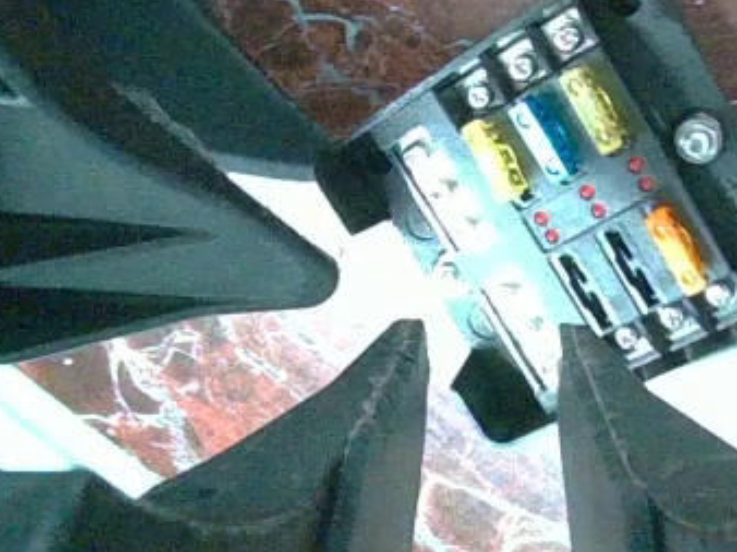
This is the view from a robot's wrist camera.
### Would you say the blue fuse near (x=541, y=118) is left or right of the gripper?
Right

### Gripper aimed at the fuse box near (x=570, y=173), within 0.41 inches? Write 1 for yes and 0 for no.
0

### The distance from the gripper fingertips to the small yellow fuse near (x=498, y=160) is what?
2.1 inches

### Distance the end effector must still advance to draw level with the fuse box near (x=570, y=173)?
2.0 inches

